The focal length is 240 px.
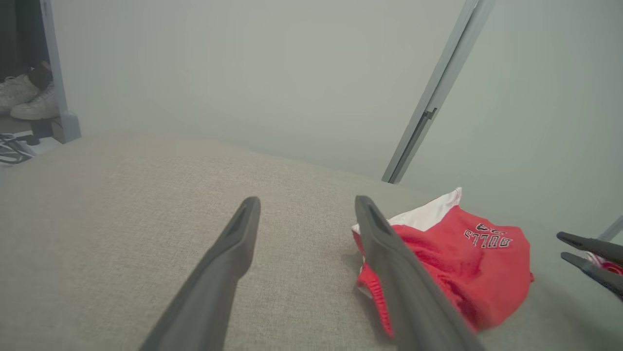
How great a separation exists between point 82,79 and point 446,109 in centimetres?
99.8

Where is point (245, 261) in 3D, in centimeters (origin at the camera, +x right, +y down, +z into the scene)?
(-2.3, 2.6, 8.3)

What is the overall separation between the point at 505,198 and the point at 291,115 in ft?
2.664

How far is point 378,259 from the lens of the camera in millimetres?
78

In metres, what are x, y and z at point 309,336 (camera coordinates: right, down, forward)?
(-0.002, 0.113, 0.180)

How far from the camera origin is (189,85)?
0.615 metres

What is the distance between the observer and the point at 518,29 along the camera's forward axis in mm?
578

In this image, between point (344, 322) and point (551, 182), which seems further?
point (551, 182)

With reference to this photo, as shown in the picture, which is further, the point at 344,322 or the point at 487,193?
the point at 487,193

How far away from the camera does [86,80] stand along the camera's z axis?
59.5cm

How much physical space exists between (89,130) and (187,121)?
299mm

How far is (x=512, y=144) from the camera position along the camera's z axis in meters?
0.736

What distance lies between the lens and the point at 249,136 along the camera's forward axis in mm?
694

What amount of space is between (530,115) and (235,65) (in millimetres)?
860

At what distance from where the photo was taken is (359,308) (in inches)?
8.23

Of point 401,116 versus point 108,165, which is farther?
point 401,116

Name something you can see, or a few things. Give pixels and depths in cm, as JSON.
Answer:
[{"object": "garment", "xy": [467, 263], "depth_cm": 24.7}]

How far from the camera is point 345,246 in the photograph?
267 mm
